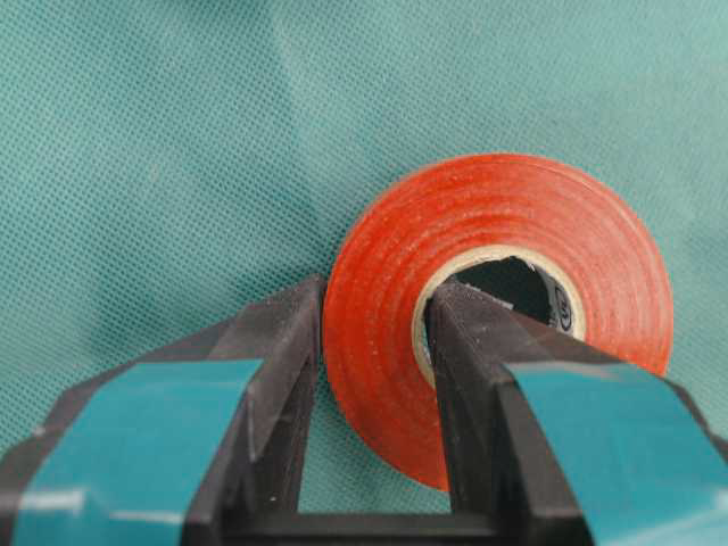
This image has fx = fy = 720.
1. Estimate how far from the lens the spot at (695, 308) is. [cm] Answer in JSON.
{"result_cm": 17.9}
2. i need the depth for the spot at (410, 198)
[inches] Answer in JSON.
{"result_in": 5.9}
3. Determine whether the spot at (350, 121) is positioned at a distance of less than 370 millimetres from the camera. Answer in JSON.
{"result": true}
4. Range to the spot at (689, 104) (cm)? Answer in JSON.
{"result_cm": 17.7}
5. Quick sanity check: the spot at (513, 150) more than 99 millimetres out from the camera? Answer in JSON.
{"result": true}
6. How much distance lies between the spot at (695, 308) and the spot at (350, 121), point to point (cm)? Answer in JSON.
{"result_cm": 9.7}
